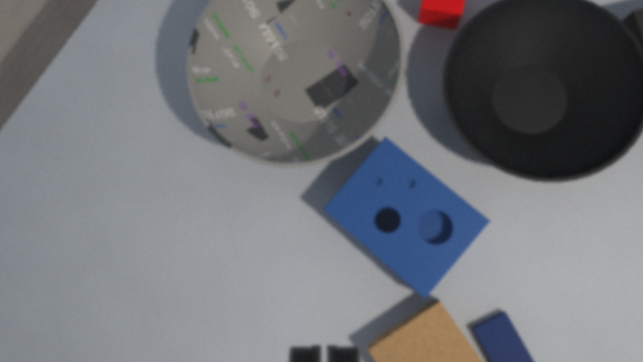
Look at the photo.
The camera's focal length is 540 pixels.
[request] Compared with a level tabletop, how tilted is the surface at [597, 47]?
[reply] 45°
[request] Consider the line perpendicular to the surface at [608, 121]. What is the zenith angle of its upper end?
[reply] 44°
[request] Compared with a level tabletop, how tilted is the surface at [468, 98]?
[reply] 43°
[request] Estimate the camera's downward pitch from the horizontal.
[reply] 81°
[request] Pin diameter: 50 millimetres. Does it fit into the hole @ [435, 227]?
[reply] no
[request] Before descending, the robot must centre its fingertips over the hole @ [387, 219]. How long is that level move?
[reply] 51 millimetres
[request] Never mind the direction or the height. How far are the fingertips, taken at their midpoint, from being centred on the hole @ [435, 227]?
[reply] 67 millimetres
